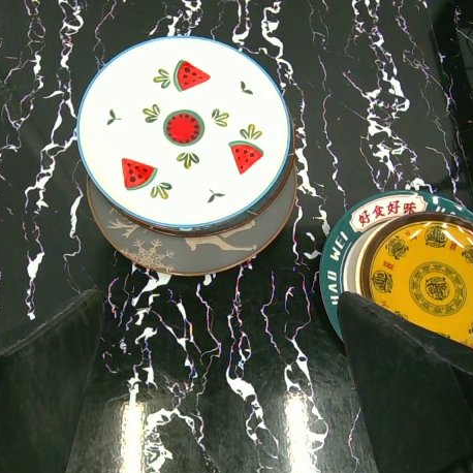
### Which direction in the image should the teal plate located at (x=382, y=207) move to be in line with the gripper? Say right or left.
Left.

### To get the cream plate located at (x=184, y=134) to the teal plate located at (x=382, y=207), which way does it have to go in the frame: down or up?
Down.

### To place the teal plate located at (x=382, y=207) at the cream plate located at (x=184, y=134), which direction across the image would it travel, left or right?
Left.

